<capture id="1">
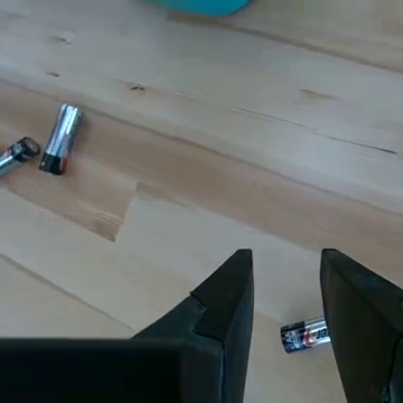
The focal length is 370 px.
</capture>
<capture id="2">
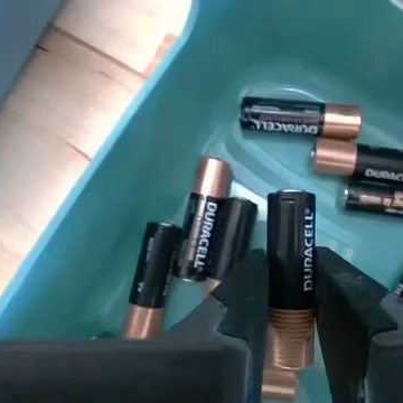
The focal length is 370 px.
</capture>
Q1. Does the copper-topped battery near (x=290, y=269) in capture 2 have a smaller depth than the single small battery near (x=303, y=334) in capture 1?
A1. Yes.

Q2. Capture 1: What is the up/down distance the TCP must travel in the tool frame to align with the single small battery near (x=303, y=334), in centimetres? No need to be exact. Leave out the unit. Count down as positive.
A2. 7

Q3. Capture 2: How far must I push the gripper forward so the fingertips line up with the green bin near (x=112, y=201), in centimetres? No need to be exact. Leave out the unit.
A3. 2

